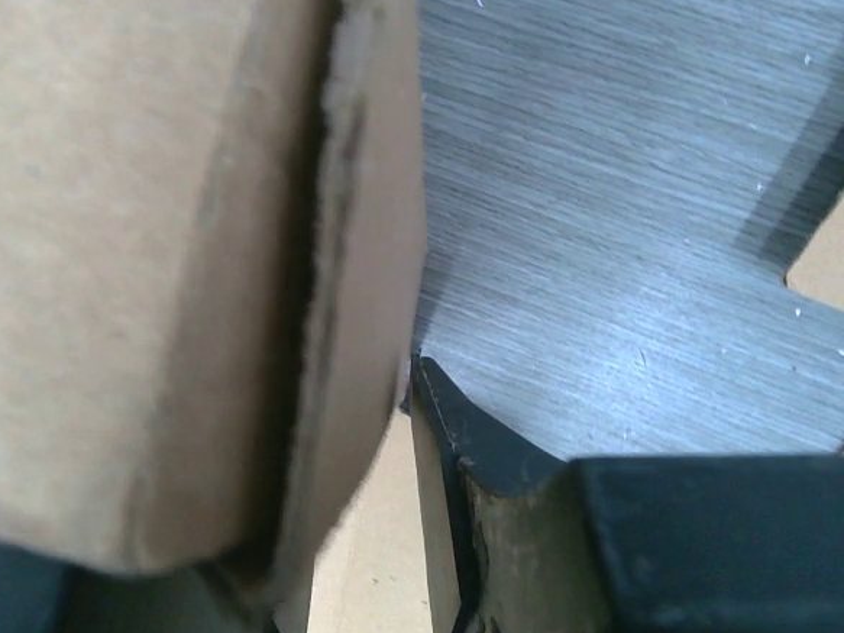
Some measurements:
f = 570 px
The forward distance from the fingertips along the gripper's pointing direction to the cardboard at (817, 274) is 1.3 in.
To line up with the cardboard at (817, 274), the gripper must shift right.
